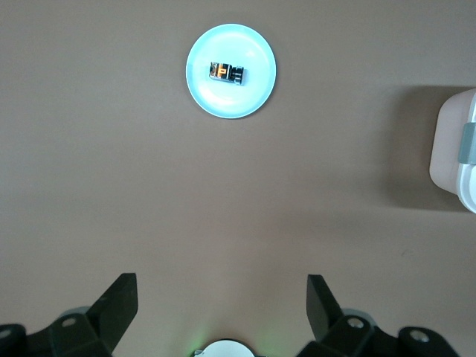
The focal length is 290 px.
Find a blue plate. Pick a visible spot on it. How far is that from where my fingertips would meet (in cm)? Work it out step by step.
Where the fingertips would meet: at (222, 290), depth ≈ 16.4 cm
Blue plate: at (235, 44), depth ≈ 58.6 cm
Forward = object depth − fingertip depth = 58.6 − 16.4 = 42.2 cm
Right of the fingertips ≈ 0.0 cm
Down from the fingertips ≈ -34.1 cm
Straight-line distance = √(forward² + right² + down²) = √(42.2² + 0.0² + (-34.1)²) = 54.3 cm
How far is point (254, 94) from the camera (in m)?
0.599
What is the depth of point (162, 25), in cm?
59.7
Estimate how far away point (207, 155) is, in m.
0.636
